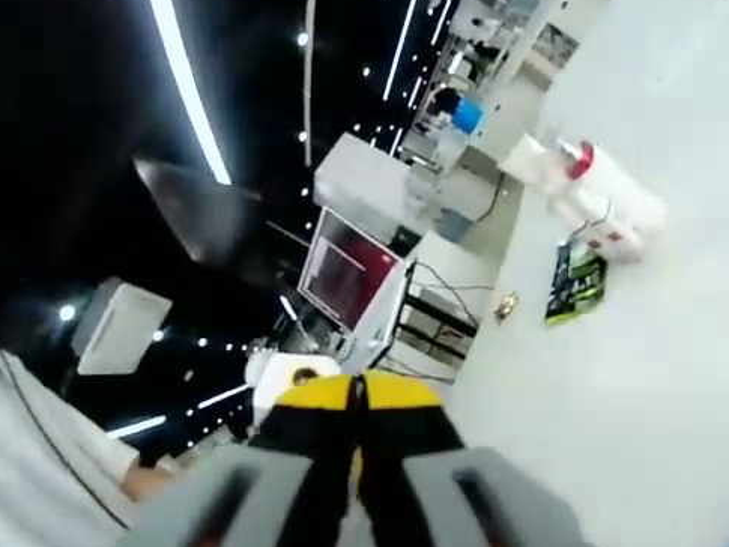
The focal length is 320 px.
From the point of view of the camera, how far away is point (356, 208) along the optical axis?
15.282ft

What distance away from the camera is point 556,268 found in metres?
0.421

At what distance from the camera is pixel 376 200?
14.702 feet

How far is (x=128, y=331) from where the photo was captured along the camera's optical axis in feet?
7.358

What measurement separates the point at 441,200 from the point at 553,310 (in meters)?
3.666

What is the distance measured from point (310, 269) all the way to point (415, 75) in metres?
5.029

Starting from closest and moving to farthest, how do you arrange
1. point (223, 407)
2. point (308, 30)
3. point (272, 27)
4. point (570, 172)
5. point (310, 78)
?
point (570, 172) < point (272, 27) < point (308, 30) < point (310, 78) < point (223, 407)

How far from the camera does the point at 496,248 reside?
2.862 metres

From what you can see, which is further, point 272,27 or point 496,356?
point 272,27

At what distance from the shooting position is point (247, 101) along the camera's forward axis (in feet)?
8.263

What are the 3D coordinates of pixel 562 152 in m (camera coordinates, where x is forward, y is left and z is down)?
(0.252, -0.202, -0.114)

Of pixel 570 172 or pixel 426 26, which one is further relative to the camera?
pixel 426 26

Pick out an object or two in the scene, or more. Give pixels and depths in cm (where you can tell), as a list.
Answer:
- table (665, 392)
- monitor (347, 266): 82.7 cm

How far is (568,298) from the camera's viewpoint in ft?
1.173

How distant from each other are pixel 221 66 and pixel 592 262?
9.055ft

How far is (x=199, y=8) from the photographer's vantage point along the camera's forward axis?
1.351 meters

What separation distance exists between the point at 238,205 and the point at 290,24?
270.2 centimetres

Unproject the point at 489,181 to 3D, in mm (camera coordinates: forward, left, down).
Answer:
(3682, -1618, -1148)
